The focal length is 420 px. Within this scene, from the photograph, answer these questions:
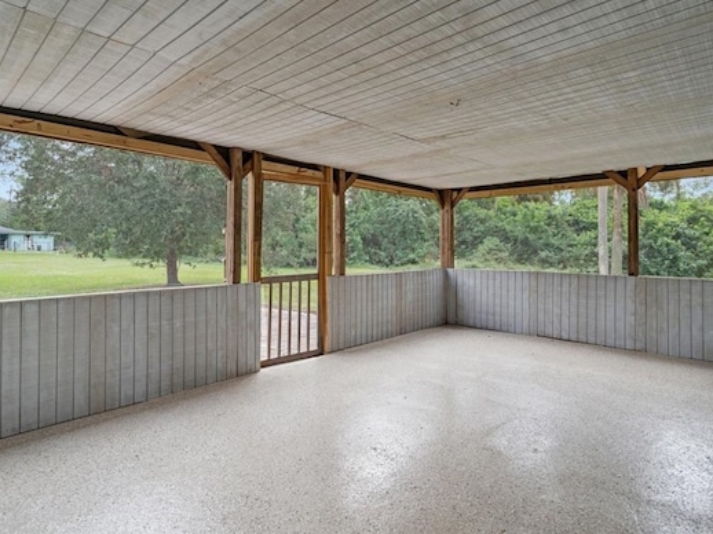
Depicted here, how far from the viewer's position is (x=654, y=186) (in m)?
10.2

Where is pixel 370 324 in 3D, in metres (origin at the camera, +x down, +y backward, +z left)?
(0.82, -6.13, -0.20)

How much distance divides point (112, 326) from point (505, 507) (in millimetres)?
3216

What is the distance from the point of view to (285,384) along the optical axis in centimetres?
423

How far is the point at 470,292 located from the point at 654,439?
4.35m

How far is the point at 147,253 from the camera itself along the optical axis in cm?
394

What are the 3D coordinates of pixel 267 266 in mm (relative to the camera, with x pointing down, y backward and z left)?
(-11, -4907, 1033)

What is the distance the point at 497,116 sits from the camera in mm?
3334

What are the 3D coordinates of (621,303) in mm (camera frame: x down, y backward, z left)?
(488, -5811, -3577)

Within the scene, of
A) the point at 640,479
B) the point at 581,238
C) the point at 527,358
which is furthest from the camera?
the point at 581,238

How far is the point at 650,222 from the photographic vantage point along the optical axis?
9660 mm

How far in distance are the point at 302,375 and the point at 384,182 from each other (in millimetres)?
3208

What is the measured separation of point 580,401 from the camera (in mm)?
3851

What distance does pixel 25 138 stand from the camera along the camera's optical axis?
334 centimetres

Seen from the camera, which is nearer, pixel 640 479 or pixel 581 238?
pixel 640 479

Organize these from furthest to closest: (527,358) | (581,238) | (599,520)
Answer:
(581,238)
(527,358)
(599,520)

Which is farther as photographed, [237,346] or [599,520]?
[237,346]

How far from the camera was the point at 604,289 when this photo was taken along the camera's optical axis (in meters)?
5.95

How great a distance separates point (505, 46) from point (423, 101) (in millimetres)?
882

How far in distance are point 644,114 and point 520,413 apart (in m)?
2.56

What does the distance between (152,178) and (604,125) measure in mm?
4113

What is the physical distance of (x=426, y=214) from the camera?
25.9ft

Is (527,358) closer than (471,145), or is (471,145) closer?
(471,145)
